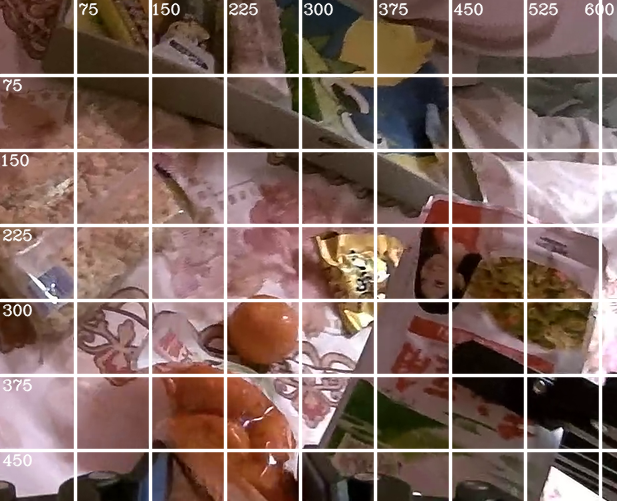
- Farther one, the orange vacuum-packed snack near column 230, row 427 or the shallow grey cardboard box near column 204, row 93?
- the shallow grey cardboard box
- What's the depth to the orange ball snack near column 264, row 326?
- 23.1 centimetres
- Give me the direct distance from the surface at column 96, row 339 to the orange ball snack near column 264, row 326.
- 7.8 centimetres
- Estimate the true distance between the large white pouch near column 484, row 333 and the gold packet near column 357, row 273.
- 12.2 centimetres
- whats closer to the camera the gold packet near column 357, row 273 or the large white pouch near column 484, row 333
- the large white pouch
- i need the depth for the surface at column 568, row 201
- 55.9 centimetres
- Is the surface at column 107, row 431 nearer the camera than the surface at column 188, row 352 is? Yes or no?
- yes
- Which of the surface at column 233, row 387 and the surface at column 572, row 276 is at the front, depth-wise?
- the surface at column 233, row 387
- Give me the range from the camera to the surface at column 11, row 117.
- 21.4 centimetres
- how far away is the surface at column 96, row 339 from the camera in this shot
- 19.0 centimetres
